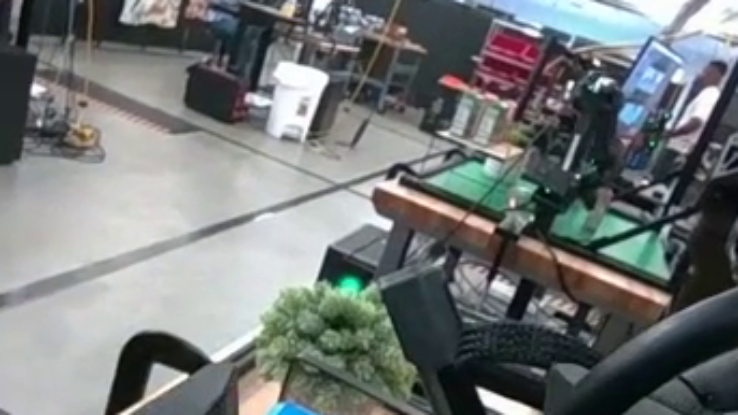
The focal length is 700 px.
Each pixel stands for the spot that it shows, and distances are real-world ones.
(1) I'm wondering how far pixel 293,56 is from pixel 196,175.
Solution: ~6.1 ft
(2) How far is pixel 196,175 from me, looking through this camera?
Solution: Roughly 14.4 ft.
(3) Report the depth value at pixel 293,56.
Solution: I'd say 19.3 ft.
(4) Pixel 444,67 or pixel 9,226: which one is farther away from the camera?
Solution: I'd go with pixel 444,67.
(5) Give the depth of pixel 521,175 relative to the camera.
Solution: Its depth is about 7.0 ft.
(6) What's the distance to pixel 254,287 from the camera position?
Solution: Approximately 10.3 ft.
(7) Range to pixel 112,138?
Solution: It's 14.9 ft away.
